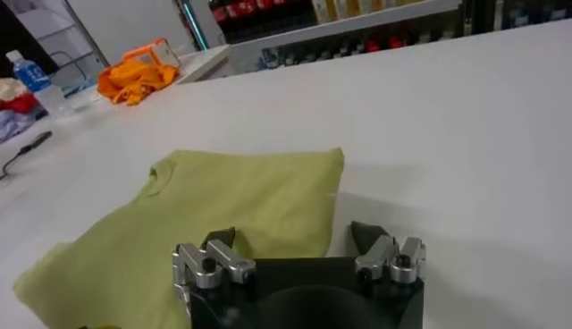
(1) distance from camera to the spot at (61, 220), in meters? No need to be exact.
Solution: Its depth is about 0.42 meters.
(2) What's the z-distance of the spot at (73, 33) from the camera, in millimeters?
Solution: About 2740 millimeters from the camera.
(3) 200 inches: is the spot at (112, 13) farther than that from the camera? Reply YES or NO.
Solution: NO
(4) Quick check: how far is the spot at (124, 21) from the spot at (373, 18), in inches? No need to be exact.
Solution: 83 inches
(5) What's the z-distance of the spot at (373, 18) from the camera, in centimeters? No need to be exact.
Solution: 90 centimeters or so.
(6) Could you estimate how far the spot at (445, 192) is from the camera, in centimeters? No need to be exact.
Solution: Maybe 23 centimeters.
